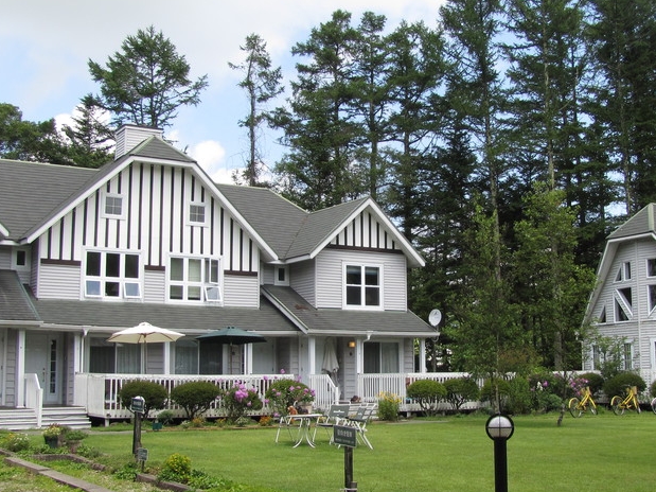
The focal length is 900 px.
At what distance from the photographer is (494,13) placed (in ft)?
160

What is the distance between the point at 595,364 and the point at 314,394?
47.6ft

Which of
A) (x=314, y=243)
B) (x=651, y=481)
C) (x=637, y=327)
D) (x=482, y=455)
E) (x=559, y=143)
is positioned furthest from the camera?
(x=559, y=143)

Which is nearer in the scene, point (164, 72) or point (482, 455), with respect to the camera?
point (482, 455)

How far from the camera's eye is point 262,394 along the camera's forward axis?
90.7ft

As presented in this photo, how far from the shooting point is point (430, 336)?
104ft

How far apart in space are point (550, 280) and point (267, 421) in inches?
470

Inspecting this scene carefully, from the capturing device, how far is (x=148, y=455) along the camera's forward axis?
54.4 feet

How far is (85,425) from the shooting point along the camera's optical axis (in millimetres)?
25036

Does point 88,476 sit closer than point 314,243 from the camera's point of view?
Yes

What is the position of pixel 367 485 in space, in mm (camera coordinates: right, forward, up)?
(543, 12307, -3273)

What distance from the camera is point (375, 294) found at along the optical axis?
1322 inches

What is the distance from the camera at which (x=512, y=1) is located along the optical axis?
48499 mm

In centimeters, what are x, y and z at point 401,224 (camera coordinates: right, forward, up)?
(414, 5039, 123)

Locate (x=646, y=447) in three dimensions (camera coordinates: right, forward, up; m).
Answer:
(6.38, 17.62, -4.04)

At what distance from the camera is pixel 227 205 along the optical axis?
102 ft

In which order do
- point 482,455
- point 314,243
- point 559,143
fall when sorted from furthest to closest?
point 559,143
point 314,243
point 482,455

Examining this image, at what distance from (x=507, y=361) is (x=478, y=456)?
29.4 ft

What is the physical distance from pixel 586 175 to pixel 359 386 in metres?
23.9

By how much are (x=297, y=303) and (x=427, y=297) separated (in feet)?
54.5

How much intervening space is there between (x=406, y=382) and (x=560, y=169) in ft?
71.7

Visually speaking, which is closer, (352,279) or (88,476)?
(88,476)

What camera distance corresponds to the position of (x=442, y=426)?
80.7ft
